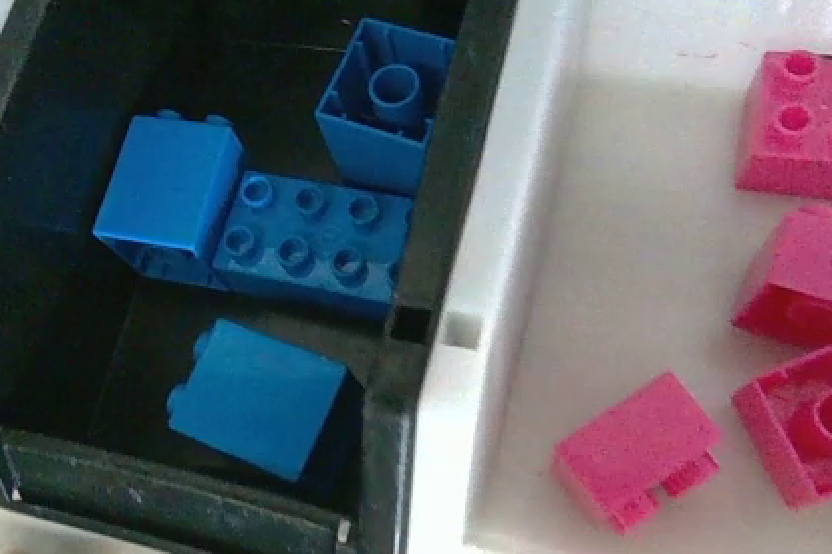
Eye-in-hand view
With the blue block located at (378, 108) as the goal, is the required motion of the blue brick located at (175, 177) to the left or to the right in the image?
=> right
To get to the blue lego located at (306, 241) in this view, which way must the blue brick located at (175, 177) slide, left or right?
=> right
in the photo, does the blue lego located at (306, 241) have to go down or up to get to the blue block located at (378, 108)?
=> up
Would the blue brick located at (175, 177) be narrow enough to fit between fingers spread 20 mm apart?
=> no
